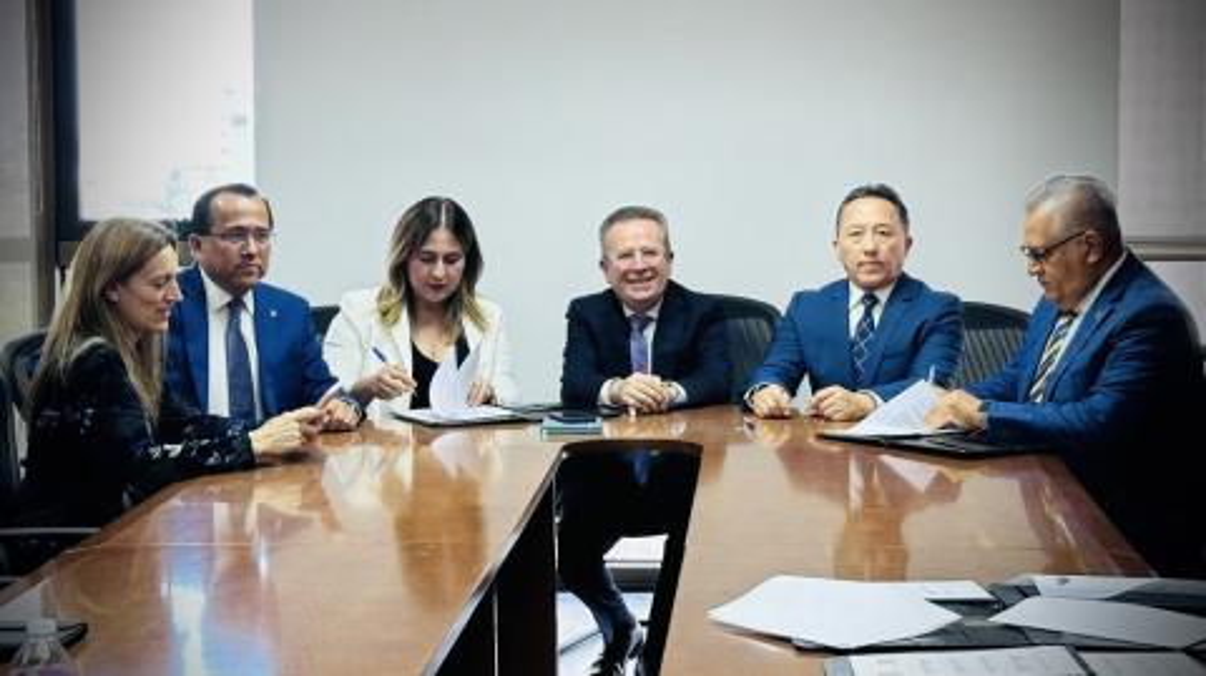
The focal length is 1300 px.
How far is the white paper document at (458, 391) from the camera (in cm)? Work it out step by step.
Endpoints: (394, 413), (521, 417)
Physical span ≈ 32.8 cm
Apparent span = √((521 - 394)² + (417 - 413)²) = 127 px
Depth = focal length · physical span / apparent span = 1300 · 32.8 / 127 = 335.7 cm
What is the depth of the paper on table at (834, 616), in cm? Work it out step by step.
Endpoints: (716, 607), (956, 621)
Physical span ≈ 27.7 cm
Apparent span = √((956 - 716)² + (621 - 607)²) = 240 px
Depth = focal length · physical span / apparent span = 1300 · 27.7 / 240 = 150.0 cm
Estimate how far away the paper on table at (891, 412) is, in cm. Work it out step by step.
Endpoints: (820, 434), (931, 424)
Physical span ≈ 25.6 cm
Apparent span = √((931 - 820)² + (434 - 424)²) = 111 px
Depth = focal length · physical span / apparent span = 1300 · 25.6 / 111 = 299.8 cm
